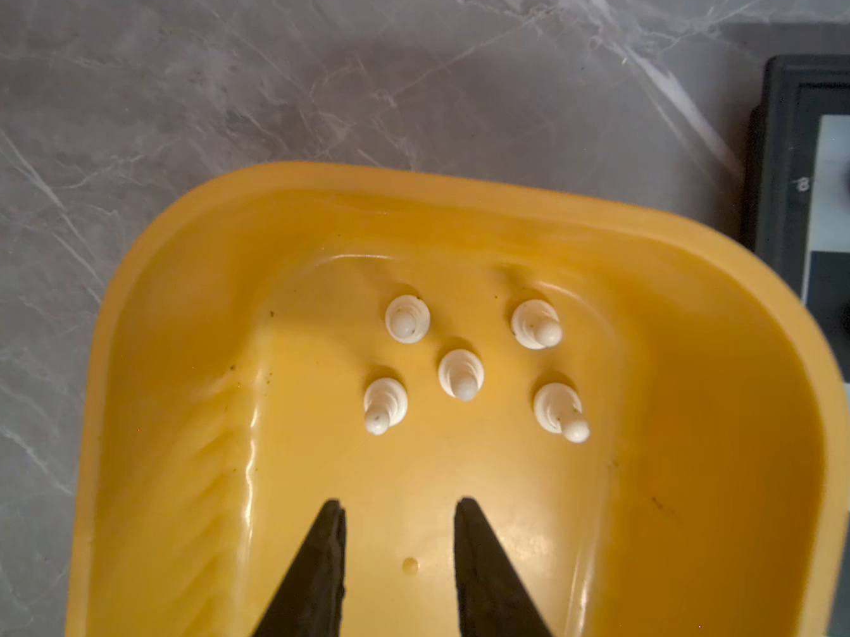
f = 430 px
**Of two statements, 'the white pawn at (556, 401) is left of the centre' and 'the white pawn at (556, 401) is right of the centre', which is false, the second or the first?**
the first

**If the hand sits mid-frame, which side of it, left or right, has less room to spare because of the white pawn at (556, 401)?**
right

